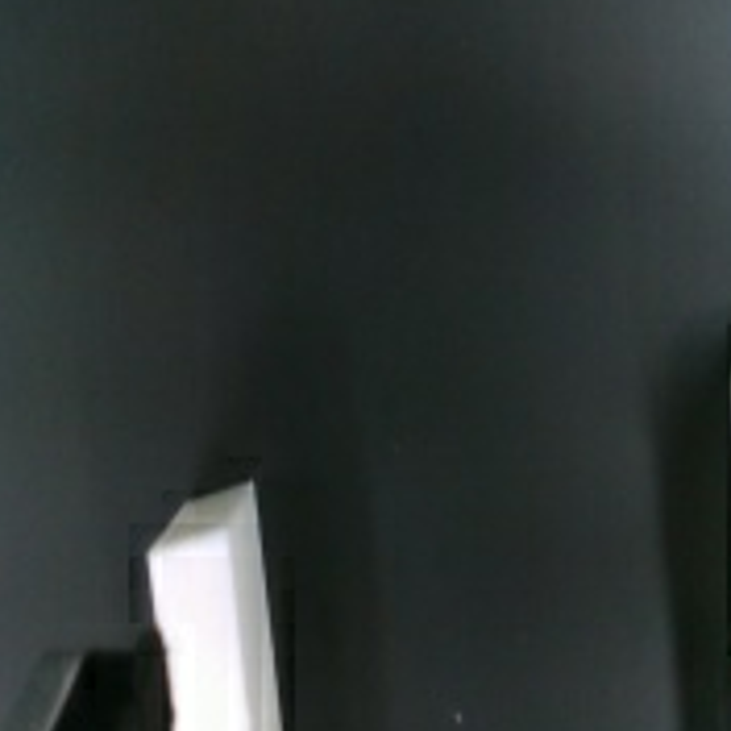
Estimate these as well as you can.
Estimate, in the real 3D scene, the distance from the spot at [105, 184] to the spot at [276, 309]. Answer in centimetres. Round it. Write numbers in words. six centimetres
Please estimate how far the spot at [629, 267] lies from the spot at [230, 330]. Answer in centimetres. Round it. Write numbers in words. twelve centimetres
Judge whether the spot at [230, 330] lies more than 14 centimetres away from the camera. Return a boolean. true
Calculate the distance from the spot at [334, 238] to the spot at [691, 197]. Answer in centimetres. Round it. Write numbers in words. eleven centimetres
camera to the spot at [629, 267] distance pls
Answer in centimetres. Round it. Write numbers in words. twenty centimetres
